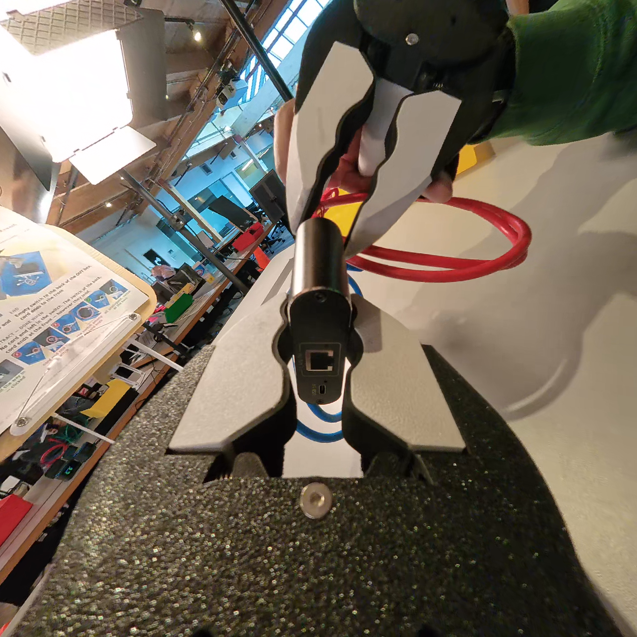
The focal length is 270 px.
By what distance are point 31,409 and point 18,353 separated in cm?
8.6

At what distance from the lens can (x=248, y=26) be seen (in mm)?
1212

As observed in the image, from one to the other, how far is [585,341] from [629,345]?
1.7 centimetres

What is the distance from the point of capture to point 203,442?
63 millimetres

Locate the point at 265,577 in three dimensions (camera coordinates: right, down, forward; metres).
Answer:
(-0.008, 0.039, 0.041)

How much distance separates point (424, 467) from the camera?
0.194 feet

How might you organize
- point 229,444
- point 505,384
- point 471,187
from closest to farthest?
point 229,444 < point 505,384 < point 471,187

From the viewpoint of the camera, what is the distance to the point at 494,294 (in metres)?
0.220

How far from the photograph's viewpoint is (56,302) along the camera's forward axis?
41.9 centimetres

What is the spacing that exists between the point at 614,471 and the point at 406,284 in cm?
22.2

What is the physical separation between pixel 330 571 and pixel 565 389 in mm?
170

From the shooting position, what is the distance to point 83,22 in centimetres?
37.7

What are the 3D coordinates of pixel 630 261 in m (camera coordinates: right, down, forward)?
(0.200, -0.036, 0.171)

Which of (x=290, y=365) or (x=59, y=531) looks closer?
(x=290, y=365)

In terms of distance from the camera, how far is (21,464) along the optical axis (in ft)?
4.576

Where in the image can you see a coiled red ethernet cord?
(482,265)

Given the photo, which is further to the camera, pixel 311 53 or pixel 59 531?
pixel 59 531

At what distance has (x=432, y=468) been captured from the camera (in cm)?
5.9
